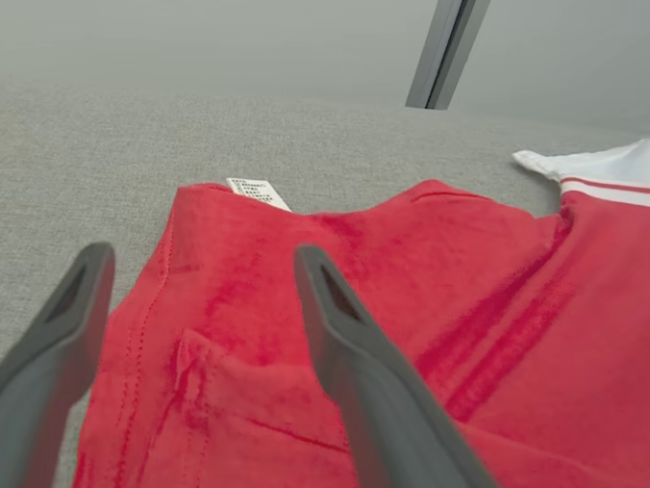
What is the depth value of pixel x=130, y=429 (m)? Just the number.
0.147
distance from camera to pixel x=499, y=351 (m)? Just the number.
0.201
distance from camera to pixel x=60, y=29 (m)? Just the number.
0.610
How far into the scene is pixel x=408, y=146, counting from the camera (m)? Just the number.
0.344
